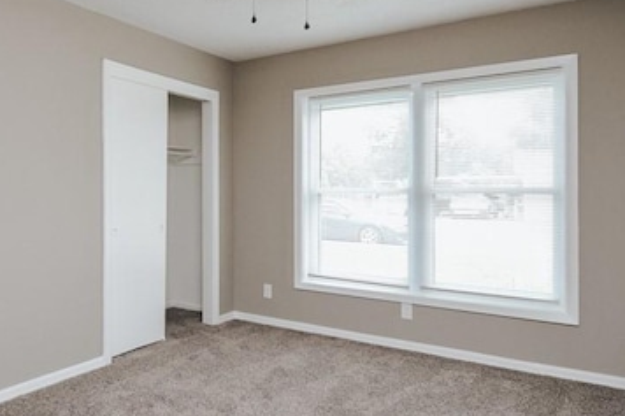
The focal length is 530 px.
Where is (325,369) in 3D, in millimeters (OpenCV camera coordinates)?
(68, 1104, 3765)

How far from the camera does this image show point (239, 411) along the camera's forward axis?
297 cm

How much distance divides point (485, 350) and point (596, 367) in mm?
645

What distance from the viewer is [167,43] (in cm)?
418

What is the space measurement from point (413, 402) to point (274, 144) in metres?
2.50

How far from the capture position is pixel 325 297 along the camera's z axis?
184 inches

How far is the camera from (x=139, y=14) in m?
3.58

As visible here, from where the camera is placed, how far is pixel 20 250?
9.84ft

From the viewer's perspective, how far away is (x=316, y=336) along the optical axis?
463 centimetres

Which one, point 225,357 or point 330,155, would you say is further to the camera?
point 330,155

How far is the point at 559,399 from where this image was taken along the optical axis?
3.48 m

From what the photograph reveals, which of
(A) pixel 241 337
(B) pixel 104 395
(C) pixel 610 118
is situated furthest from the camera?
(A) pixel 241 337

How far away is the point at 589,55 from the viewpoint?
3780mm

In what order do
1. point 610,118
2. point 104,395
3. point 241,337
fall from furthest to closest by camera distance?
point 241,337
point 610,118
point 104,395

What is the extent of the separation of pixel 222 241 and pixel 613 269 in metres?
2.94

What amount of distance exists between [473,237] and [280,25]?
212 cm

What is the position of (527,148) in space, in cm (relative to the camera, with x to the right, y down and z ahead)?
(145, -42, 400)

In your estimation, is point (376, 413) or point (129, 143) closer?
point (376, 413)

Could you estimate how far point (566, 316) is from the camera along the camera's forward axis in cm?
388

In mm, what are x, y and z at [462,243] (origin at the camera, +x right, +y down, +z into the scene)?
(1078, 256, 4237)

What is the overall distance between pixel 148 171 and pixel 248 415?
2.07 m

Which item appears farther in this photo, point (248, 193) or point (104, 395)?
point (248, 193)

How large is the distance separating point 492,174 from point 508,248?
53cm
